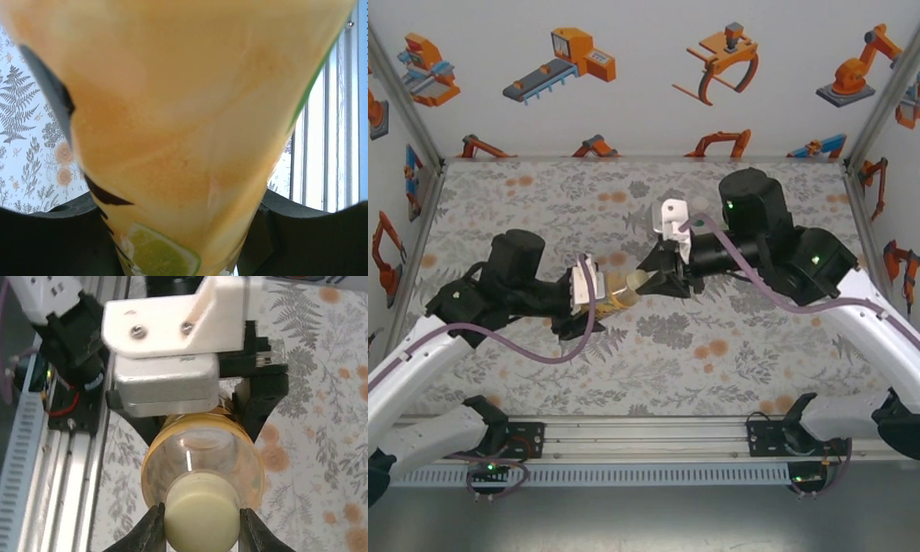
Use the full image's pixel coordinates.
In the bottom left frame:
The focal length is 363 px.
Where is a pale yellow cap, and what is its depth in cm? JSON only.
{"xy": [200, 516], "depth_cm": 13.2}
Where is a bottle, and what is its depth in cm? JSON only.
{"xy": [154, 470], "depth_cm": 17.0}
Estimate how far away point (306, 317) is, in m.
0.663
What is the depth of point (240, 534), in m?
0.132
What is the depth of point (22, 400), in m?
0.541
